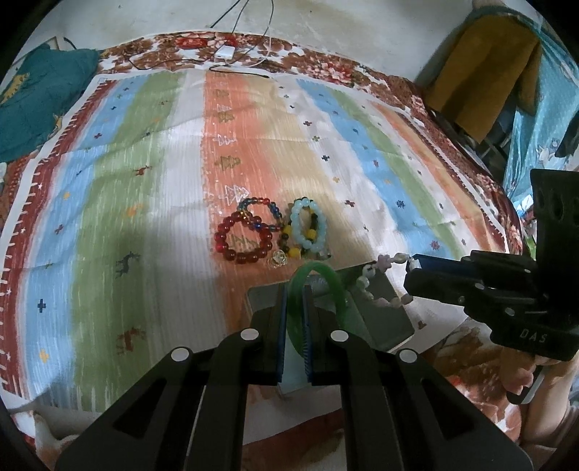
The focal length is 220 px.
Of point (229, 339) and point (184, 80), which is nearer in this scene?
point (229, 339)

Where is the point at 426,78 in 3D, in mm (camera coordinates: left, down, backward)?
(-881, -1066, -978)

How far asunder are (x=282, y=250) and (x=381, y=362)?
0.214 m

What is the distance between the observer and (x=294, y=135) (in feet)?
1.393

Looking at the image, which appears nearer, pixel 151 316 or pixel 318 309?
pixel 318 309

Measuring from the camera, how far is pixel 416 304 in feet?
0.874

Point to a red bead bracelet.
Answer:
[242,239]

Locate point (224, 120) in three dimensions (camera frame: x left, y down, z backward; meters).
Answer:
(0.134, -0.230, -0.372)

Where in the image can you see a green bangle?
(318, 270)

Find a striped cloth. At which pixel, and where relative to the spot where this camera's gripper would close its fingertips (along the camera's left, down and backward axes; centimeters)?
(144, 174), offset (21.8, -13.1, -13.4)

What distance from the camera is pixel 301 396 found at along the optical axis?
0.582 feet

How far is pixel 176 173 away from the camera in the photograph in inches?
11.15

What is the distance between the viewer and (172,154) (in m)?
0.300

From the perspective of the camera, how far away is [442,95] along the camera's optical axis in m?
0.861

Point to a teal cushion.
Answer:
(39,108)

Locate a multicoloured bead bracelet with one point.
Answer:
(260, 212)

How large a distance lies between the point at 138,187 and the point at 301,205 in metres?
0.235

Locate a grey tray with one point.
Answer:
(383, 315)

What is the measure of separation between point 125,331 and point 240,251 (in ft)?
0.523

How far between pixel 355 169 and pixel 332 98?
389 millimetres

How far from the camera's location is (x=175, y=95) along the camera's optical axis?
15.38 inches

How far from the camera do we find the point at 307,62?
28.45 inches

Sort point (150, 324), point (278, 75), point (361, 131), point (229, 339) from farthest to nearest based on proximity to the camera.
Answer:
1. point (278, 75)
2. point (361, 131)
3. point (150, 324)
4. point (229, 339)
